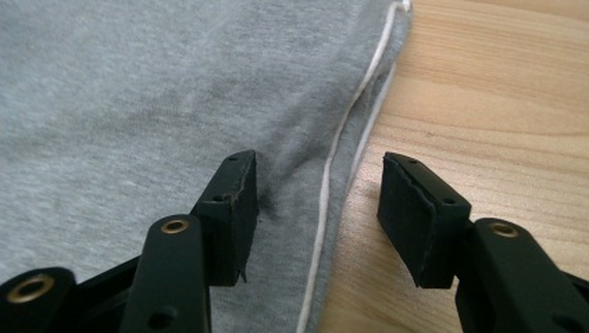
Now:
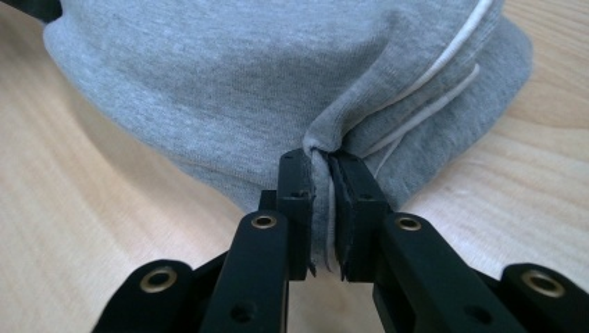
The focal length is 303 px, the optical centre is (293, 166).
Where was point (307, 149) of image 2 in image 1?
moved
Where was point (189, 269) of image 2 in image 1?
on the gripper
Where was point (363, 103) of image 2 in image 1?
moved
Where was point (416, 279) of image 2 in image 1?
on the gripper
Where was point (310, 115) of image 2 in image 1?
moved
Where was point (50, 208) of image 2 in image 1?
out of view
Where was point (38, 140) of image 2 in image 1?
out of view
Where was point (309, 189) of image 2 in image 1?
on the gripper
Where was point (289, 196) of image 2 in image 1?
on the gripper
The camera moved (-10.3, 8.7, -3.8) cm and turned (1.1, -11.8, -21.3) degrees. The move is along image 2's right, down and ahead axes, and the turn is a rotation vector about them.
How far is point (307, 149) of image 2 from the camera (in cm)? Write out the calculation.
Same point in image 1: it moved, so can't triangulate
Depth by eye ≈ 9.8 cm
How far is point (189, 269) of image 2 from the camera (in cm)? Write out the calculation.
Same point in image 1: it moves with the camera, so can't triangulate
Depth by eye ≈ 6.0 cm
